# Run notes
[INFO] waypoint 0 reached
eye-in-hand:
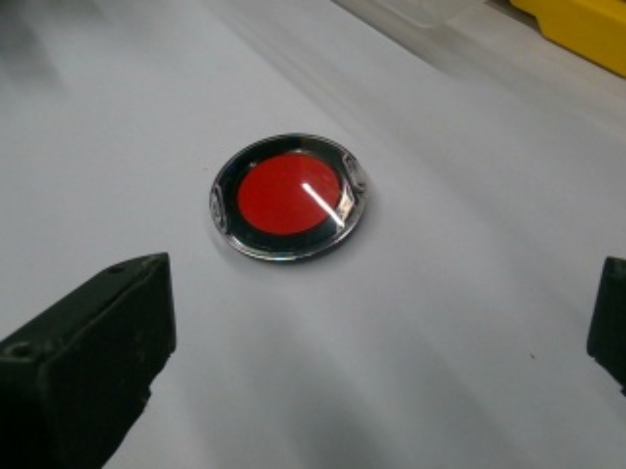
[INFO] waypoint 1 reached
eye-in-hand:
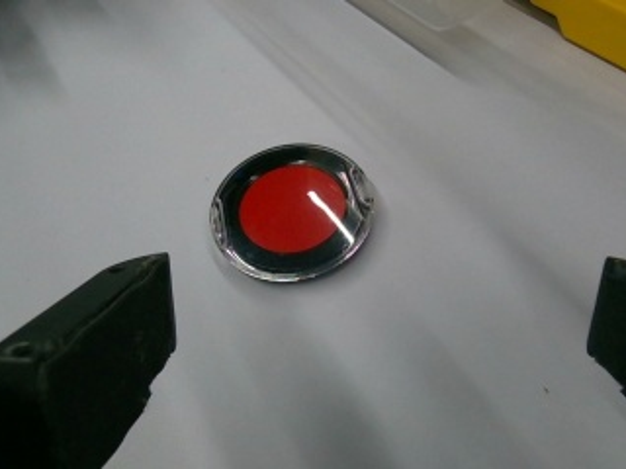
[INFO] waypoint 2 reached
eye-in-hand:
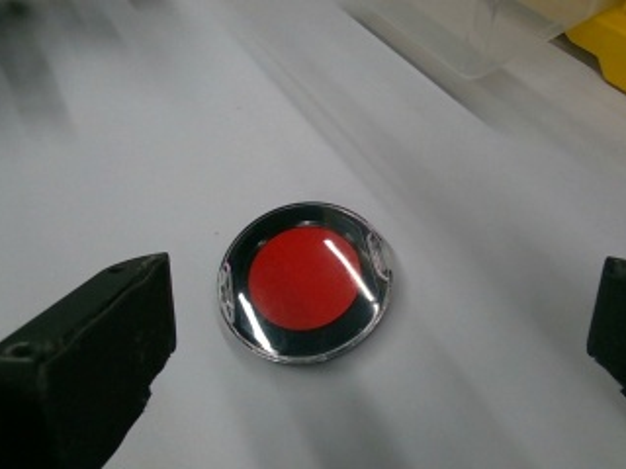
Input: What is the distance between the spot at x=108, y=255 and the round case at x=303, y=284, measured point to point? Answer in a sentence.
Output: In the real scene, the spot at x=108, y=255 and the round case at x=303, y=284 are separated by 8.5 centimeters, point to point.
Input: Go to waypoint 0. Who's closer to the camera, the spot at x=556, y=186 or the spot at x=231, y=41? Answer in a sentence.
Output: Comparing the spot at x=556, y=186 with the spot at x=231, y=41, the nearer to the camera is the spot at x=556, y=186.
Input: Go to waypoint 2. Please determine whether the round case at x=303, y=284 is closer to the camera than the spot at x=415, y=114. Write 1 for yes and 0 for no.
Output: 1
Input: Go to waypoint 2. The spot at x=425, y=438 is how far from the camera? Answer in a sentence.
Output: The estimated depth of the spot at x=425, y=438 from the camera is 12.6 centimeters.
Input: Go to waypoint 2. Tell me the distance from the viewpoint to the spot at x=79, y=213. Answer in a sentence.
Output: The distance from the camera to the spot at x=79, y=213 is 18.9 centimeters.
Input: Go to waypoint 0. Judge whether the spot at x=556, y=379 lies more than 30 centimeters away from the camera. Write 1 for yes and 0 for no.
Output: 0
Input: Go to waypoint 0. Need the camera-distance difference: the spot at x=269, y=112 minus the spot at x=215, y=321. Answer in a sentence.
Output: Measured from the camera, the spot at x=269, y=112 sits behind the spot at x=215, y=321 by 5.7 centimeters.
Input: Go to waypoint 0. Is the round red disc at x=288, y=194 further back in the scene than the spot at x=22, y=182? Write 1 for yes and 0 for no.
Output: 0
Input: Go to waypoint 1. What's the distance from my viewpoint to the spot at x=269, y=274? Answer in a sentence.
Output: The depth at the spot at x=269, y=274 is 14.8 centimeters.
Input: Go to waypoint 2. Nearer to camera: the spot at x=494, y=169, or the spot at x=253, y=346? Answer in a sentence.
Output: Of the spot at x=494, y=169 and the spot at x=253, y=346, the camera is closer to the spot at x=253, y=346.
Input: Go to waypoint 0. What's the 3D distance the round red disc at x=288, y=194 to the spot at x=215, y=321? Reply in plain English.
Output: Straight-line distance, the round red disc at x=288, y=194 to the spot at x=215, y=321: 5.5 centimeters.
